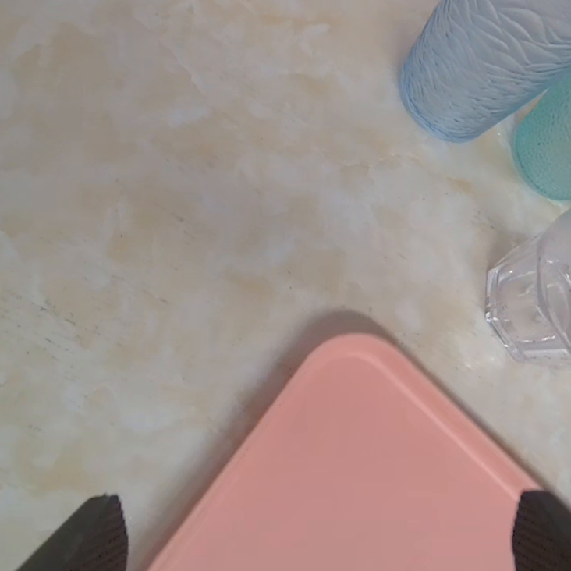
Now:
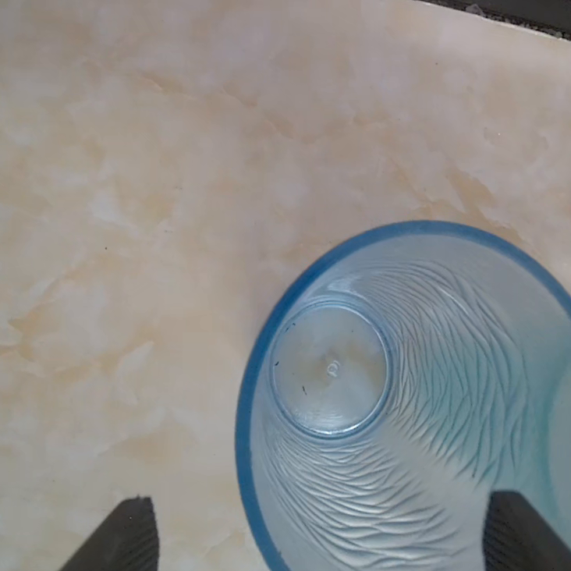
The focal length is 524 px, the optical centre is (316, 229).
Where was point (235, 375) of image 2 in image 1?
[381, 69]
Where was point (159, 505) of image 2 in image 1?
[313, 124]
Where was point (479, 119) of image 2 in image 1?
out of view
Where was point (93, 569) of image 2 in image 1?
on the gripper
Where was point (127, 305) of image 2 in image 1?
out of view
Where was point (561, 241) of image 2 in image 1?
out of view
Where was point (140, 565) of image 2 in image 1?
on the gripper
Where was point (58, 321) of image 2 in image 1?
out of view
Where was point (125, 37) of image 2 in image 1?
out of view
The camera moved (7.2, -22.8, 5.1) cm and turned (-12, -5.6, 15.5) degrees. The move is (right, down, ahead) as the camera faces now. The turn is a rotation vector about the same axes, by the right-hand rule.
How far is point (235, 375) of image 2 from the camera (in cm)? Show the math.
In image 1: (381, 69)
Lens distortion: small, but non-square pixels can throw off triangulation
Estimated depth ≈ 23.9 cm
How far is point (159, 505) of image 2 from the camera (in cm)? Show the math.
In image 1: (313, 124)
Lens distortion: small, but non-square pixels can throw off triangulation
Estimated depth ≈ 22.7 cm
